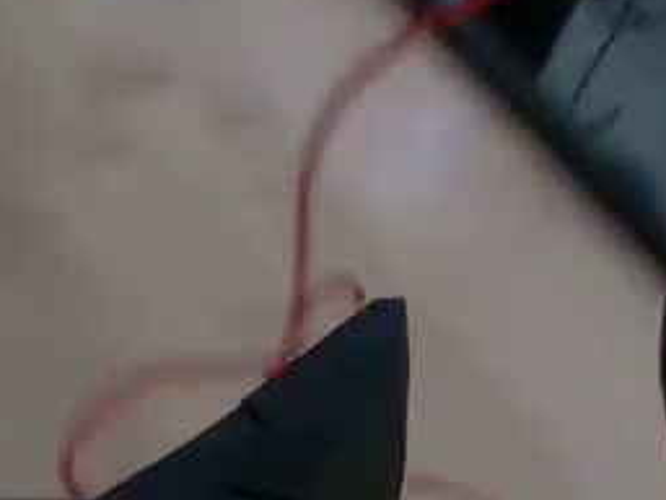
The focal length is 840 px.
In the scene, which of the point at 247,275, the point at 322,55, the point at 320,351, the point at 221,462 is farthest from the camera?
the point at 322,55

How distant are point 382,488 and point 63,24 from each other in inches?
16.28

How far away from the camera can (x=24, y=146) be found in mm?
392

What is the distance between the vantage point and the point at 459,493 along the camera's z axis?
12.89 inches

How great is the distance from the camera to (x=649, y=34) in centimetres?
213.0

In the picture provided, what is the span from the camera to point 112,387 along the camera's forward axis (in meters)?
0.328

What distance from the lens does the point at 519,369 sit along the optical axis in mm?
371

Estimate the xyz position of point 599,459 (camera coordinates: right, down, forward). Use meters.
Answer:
(0.112, 0.088, 0.349)

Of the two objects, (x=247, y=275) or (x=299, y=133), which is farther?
(x=299, y=133)

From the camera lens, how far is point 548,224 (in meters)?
0.434

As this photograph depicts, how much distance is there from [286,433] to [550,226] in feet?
1.254

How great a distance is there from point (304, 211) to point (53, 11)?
0.177m

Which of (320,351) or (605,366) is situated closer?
(320,351)

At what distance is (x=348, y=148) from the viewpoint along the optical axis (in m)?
0.437

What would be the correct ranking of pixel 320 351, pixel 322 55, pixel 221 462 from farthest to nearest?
pixel 322 55, pixel 320 351, pixel 221 462

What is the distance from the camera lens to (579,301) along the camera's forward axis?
0.403 metres

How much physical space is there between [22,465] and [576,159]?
30.7 centimetres

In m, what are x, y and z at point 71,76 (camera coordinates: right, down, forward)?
(-0.126, -0.086, 0.428)

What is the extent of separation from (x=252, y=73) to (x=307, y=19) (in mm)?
68

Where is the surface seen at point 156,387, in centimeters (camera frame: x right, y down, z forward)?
(-6.4, 5.0, 33.2)

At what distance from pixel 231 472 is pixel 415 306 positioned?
12.60 inches

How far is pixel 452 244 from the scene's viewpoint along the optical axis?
409 mm

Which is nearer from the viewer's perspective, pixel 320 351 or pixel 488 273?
pixel 320 351
